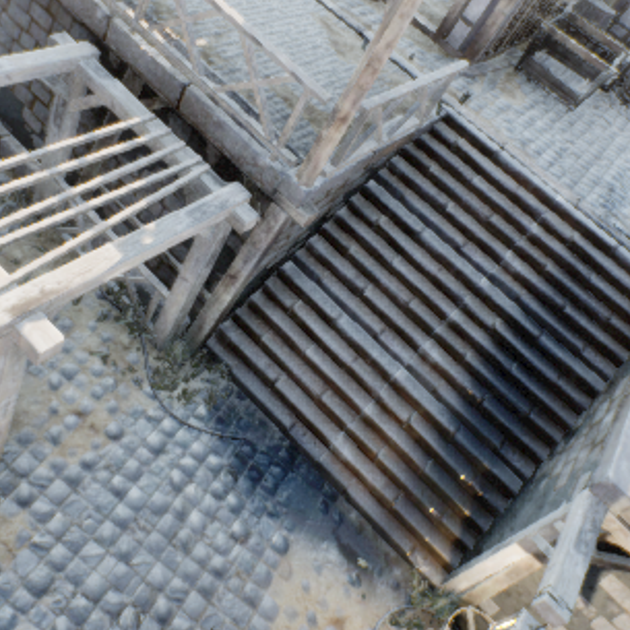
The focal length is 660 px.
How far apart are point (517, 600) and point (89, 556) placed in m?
5.03

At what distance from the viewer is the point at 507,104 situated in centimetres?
1164

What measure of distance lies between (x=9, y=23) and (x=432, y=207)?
7.04 meters

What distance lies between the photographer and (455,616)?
9101mm

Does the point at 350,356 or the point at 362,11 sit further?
the point at 362,11

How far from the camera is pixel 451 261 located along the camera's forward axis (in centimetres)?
996

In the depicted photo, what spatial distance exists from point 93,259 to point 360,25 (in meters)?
7.22

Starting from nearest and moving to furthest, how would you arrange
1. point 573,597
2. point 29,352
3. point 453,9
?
point 29,352, point 573,597, point 453,9

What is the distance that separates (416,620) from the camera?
28.6ft

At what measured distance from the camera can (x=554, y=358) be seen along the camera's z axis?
9777mm

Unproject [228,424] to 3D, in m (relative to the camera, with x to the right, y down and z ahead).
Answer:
(-1.20, 1.42, 9.35)

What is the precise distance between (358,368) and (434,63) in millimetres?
5761

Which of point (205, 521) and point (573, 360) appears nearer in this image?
point (205, 521)

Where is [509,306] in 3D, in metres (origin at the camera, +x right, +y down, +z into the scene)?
(2.85, -0.20, 9.90)

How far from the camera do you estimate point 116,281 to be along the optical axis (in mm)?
9784

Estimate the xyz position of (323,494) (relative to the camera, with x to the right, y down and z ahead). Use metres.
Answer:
(0.10, 2.34, 9.39)

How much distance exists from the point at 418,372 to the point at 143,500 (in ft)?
13.3

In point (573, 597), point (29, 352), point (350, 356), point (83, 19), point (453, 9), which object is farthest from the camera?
point (453, 9)

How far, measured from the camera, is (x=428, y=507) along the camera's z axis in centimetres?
937

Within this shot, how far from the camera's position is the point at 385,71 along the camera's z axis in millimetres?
10413

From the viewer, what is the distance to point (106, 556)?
7761 millimetres

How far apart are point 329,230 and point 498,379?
3.26 meters

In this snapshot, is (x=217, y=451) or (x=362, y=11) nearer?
(x=217, y=451)
